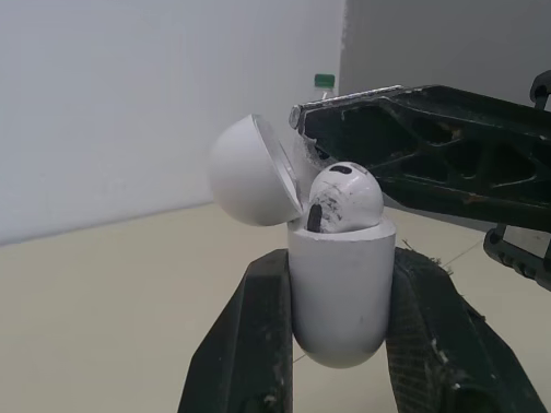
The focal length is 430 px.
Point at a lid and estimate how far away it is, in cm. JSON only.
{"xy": [251, 173], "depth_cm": 7.6}
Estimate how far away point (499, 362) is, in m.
0.062
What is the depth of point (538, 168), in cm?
9.0
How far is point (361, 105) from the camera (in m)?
0.084
